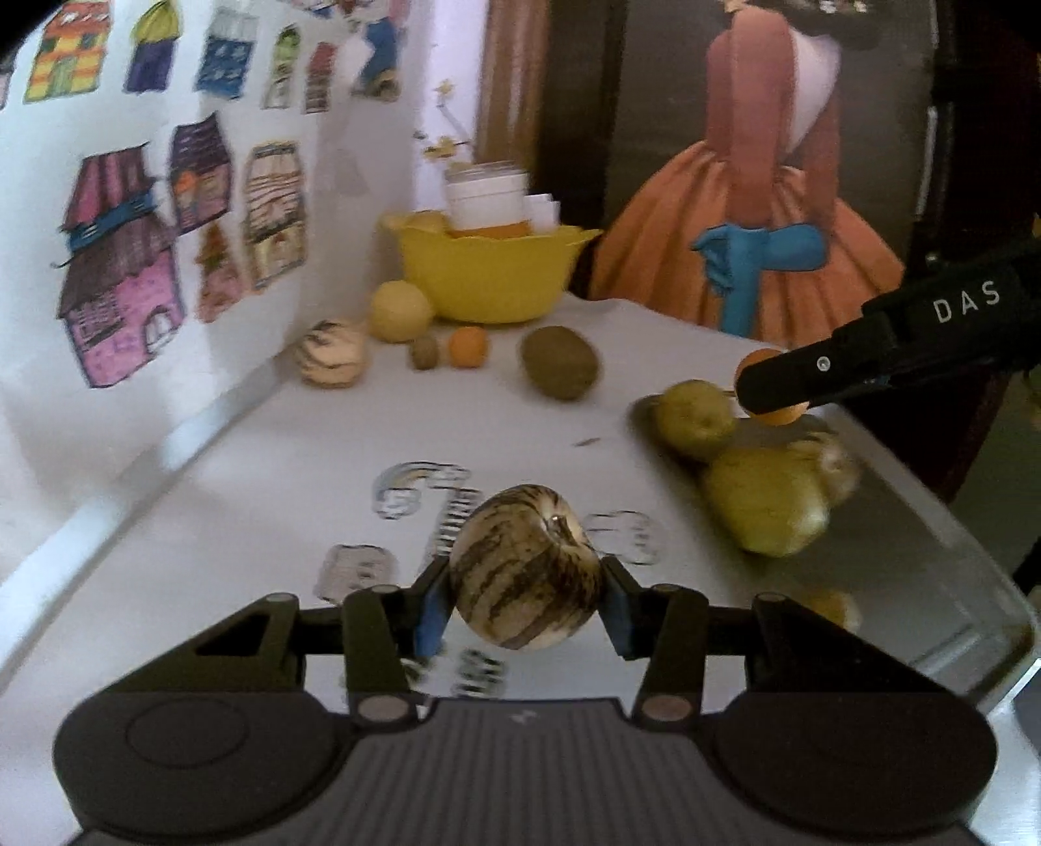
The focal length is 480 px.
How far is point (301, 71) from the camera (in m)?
0.23
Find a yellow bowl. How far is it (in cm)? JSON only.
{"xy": [475, 280], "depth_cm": 41.2}
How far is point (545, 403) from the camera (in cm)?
34.9
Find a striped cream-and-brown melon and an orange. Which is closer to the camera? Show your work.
Striped cream-and-brown melon: at (522, 565), depth ≈ 12.5 cm
Orange: at (468, 345), depth ≈ 37.4 cm
Comparison: 12.5 < 37.4
Closer: striped cream-and-brown melon
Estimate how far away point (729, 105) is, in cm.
57.8
